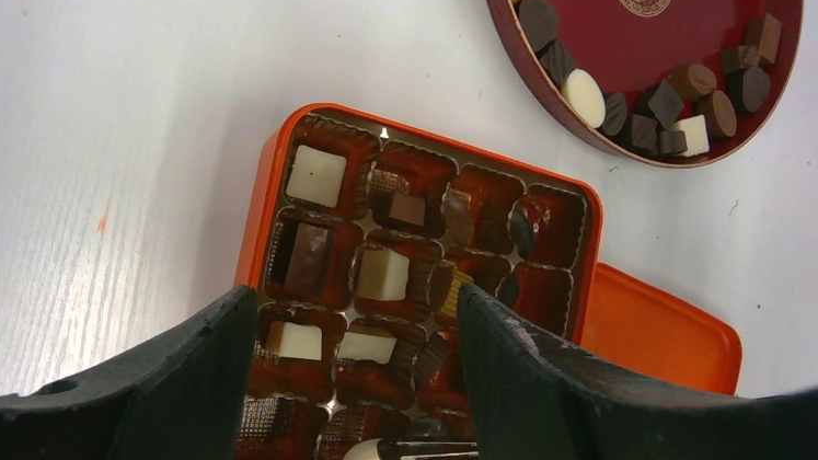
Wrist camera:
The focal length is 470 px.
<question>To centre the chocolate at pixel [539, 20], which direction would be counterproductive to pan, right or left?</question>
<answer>Left.</answer>
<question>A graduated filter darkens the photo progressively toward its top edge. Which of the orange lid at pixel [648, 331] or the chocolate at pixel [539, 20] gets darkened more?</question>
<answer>The chocolate.</answer>
